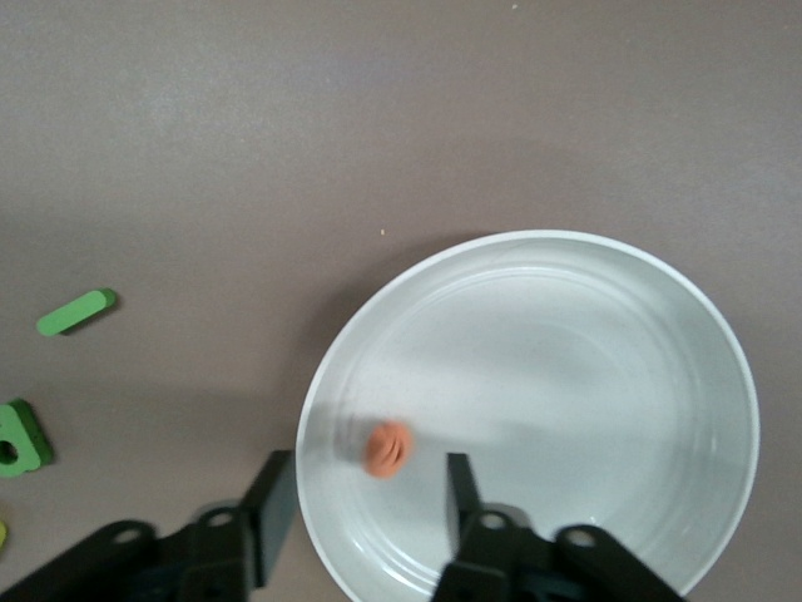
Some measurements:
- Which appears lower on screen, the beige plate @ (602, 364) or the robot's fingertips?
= The robot's fingertips.
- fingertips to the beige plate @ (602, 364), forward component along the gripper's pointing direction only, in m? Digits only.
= 0.060
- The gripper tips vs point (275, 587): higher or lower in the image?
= Higher.
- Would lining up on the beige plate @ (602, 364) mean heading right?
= Yes.
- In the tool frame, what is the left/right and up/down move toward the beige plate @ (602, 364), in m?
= right by 0.102 and up by 0.025
